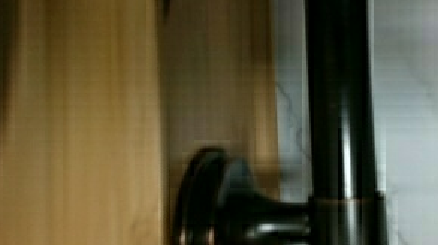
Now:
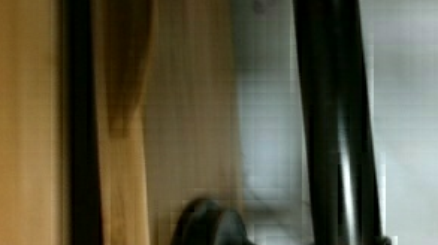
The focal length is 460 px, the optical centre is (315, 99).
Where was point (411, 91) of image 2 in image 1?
out of view
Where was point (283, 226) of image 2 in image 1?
hidden
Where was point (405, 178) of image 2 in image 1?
out of view
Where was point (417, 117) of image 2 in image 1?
out of view
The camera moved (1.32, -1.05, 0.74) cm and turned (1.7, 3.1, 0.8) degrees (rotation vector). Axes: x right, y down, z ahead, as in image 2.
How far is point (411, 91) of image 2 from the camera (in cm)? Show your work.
In image 1: out of view, so can't triangulate
Estimated depth ≈ 22.5 cm
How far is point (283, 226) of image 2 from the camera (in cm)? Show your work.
In image 1: hidden, so can't triangulate
Estimated depth ≈ 22.8 cm
